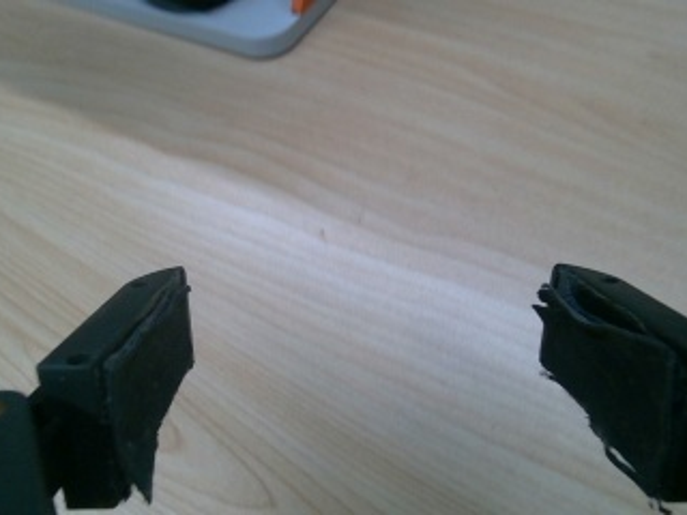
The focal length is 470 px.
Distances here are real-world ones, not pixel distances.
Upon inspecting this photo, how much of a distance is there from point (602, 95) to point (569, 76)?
0.067ft

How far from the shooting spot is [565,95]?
25.0cm

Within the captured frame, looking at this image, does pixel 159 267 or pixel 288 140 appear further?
pixel 288 140

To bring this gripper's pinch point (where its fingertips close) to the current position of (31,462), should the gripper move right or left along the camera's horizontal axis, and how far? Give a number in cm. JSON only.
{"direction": "left", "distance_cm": 4.1}

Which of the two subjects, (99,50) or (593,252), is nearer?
(593,252)

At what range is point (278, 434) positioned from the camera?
16.6cm

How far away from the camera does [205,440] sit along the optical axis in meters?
0.166

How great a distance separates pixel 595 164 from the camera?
0.738 feet

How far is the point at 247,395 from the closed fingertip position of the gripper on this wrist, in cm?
8.6

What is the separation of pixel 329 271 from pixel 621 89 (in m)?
0.187

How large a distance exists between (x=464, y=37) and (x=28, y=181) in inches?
10.04

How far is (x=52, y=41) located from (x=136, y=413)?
317 mm

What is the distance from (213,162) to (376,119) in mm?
87

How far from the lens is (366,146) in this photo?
23.6 cm

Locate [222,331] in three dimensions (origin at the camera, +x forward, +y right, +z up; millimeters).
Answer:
(187, -49, -30)

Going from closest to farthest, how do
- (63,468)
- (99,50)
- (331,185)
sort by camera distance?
(63,468), (331,185), (99,50)

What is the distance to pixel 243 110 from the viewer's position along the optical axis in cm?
25.3

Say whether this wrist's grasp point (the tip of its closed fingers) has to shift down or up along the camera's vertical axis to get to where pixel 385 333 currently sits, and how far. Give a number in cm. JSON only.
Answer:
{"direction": "down", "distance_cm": 2.4}

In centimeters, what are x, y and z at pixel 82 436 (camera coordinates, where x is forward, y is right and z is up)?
(6.5, -3.7, -2.6)

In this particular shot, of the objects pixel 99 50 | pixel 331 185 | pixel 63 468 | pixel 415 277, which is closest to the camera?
pixel 63 468

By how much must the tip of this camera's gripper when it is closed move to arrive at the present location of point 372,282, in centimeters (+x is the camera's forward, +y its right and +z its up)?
(8.4, 0.7, -0.4)

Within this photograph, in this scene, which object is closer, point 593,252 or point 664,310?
point 664,310

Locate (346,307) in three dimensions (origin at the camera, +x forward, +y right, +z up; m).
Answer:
(0.191, 0.001, -0.021)

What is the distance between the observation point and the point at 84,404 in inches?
2.50

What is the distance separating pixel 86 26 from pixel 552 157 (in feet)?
0.982

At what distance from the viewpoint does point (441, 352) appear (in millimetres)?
180

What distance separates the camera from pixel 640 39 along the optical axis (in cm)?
27.1
